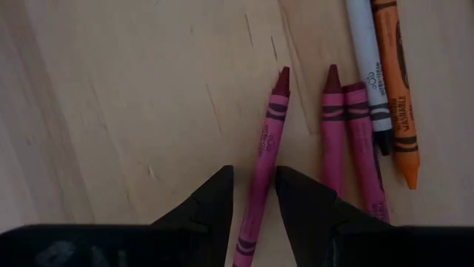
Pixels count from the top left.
Prompt: If you stood in front of the camera looking at it, would the orange crayon at x=387, y=27 be on your right?
(A) yes (B) no
Response: B

Prompt: If the orange crayon at x=387, y=27 were slid sideways to the farther side edge of the photo, which edge would it reach, right or left?
(A) right (B) left
Response: B

Prompt: In the picture, is moving to the magenta crayon at x=358, y=110 from the centre a move towards or away from the right edge?
(A) away from (B) towards
Response: B

